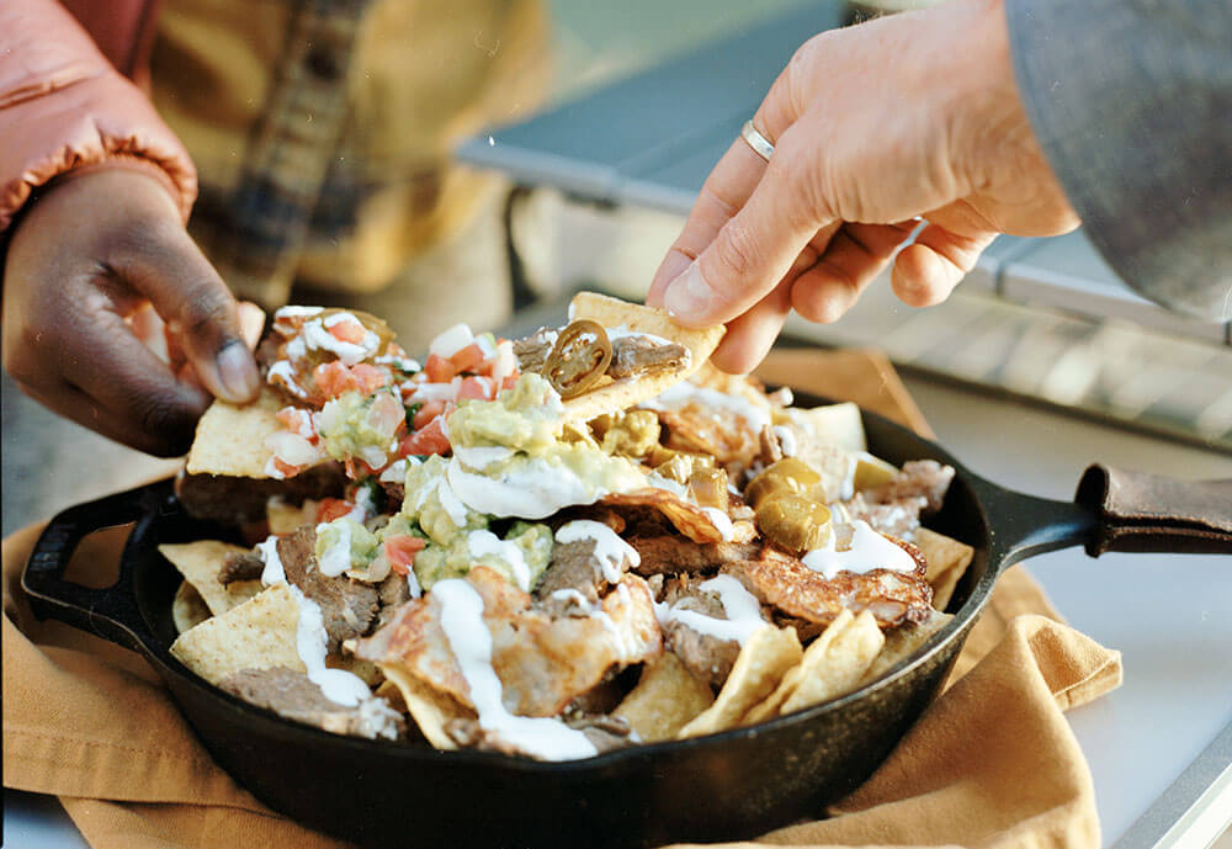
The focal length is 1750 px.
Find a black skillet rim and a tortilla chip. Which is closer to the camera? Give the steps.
Black skillet rim: at (632, 751), depth ~ 48.9 cm
Tortilla chip: at (640, 324), depth ~ 62.0 cm
Comparison: 48.9 < 62.0
Answer: black skillet rim
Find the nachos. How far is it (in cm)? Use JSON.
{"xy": [545, 540], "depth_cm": 54.5}
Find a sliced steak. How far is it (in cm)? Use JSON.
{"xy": [842, 590], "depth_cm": 55.5}
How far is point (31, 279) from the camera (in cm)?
66.0
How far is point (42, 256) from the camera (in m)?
0.662
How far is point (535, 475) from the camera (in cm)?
54.2
